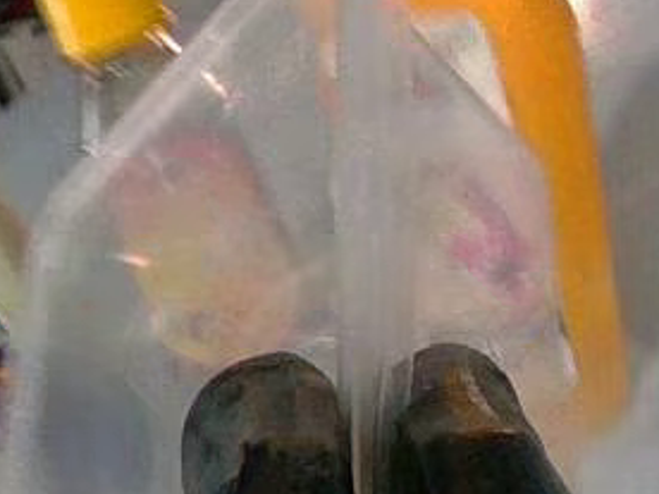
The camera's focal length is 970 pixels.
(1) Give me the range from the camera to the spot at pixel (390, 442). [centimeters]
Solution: 8
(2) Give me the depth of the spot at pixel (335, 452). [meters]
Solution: 0.07
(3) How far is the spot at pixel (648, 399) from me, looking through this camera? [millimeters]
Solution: 248
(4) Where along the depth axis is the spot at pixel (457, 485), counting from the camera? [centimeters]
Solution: 7
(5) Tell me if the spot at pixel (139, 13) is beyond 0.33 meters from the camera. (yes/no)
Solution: no
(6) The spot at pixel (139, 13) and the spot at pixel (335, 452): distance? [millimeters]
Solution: 196
